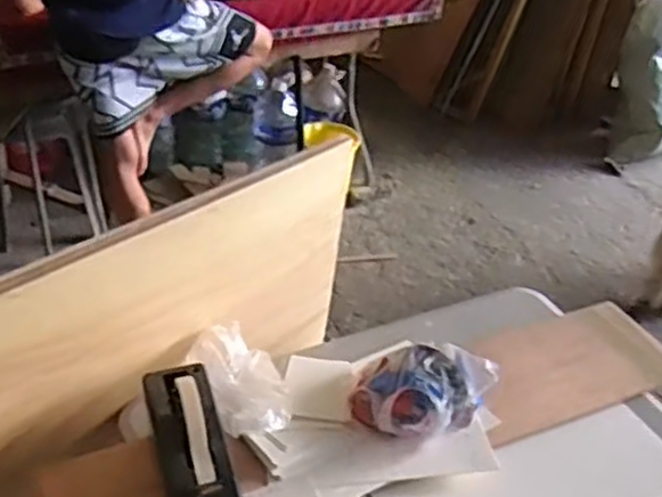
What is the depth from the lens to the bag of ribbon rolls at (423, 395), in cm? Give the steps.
Opposite edges: (356, 380), (497, 380)
True size across the line of sight ≈ 18.2 cm
Size in the image = 497 − 356 = 141 px
Focal length ≈ 790 px
Distance from the camera = focal length × true size / size in the image = 790 × 18.2 / 141 = 102.0 cm
